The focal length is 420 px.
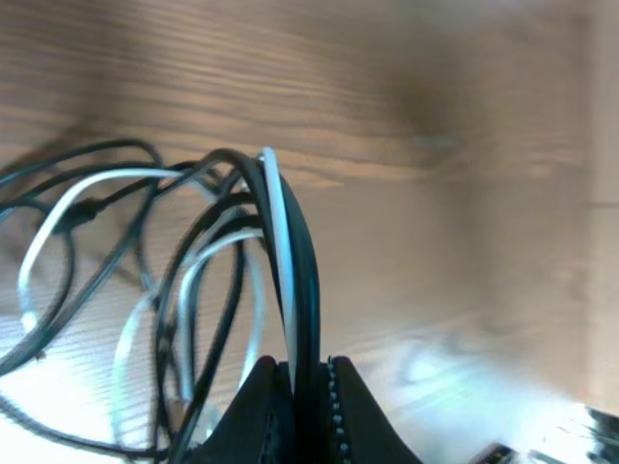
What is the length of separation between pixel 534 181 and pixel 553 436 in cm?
44.9

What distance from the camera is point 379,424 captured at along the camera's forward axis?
6.5 cm

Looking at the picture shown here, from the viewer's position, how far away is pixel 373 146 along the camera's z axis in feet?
1.35

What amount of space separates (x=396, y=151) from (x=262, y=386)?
15.21 inches

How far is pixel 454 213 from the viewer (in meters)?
0.51

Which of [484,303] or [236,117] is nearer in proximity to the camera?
[236,117]

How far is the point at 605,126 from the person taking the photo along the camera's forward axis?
76.8cm

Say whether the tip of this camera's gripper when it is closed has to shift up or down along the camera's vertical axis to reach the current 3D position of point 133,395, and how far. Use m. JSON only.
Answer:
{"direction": "down", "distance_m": 0.075}

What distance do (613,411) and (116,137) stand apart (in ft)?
3.23

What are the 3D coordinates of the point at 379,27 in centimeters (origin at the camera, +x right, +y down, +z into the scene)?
(6.9, -20.1, 41.1)

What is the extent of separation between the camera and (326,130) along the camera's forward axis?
0.37 m

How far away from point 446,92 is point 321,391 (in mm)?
473

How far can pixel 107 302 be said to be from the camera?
26.5cm

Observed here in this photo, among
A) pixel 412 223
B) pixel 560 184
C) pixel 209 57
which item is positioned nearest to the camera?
pixel 209 57

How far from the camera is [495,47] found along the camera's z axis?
0.55 metres

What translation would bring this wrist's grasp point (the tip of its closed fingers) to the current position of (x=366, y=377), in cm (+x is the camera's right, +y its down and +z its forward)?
(5.9, 11.2, 32.5)

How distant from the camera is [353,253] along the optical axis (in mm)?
400

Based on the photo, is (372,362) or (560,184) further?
(560,184)

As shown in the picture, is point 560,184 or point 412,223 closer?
point 412,223

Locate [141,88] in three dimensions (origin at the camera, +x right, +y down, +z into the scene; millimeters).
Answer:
(-110, -94, 272)

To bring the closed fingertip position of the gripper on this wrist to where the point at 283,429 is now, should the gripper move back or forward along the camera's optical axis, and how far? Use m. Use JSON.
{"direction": "back", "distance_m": 0.018}

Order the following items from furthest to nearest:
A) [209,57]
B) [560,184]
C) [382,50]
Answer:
[560,184]
[382,50]
[209,57]

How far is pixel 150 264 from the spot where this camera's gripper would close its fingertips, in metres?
0.21

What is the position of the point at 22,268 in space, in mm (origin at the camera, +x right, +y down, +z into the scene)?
(-163, 21, 235)

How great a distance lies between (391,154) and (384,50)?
10.2cm

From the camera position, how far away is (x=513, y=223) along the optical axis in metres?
0.60

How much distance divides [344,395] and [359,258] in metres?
0.33
